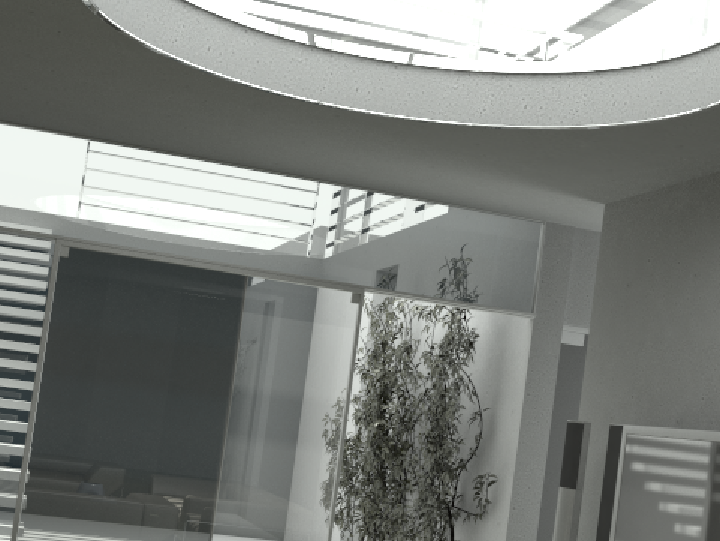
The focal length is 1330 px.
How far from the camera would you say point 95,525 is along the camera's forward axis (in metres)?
7.33

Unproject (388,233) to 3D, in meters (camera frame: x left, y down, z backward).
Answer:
(-0.17, -0.22, -7.95)

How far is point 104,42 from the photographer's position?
18.0 feet

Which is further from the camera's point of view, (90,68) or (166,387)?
(166,387)

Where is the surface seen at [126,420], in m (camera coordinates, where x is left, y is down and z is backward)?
(1.31, 0.84, -7.42)

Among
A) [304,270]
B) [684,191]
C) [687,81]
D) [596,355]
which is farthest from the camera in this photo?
[304,270]

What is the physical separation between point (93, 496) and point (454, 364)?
2528 mm

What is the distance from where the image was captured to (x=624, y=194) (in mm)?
7065

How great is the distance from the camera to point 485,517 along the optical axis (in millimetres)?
8287

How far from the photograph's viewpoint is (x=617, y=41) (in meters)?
5.42

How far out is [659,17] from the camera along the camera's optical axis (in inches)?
200

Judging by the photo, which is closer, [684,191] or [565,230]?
[684,191]

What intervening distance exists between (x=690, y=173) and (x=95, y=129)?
318cm

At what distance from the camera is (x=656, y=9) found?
4.99 m

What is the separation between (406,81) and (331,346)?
2.19 m

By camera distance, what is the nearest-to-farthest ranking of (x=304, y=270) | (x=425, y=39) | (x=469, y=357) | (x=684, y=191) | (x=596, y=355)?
(x=425, y=39), (x=684, y=191), (x=596, y=355), (x=304, y=270), (x=469, y=357)

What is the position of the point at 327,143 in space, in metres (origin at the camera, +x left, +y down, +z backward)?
(0.17, -0.65, -6.82)

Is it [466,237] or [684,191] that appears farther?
[466,237]

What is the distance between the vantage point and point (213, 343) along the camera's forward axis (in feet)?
24.9

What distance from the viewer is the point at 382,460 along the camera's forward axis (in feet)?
30.5

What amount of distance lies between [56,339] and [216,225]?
1115mm

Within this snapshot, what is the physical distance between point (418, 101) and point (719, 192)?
148 cm

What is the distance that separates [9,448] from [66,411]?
367 millimetres
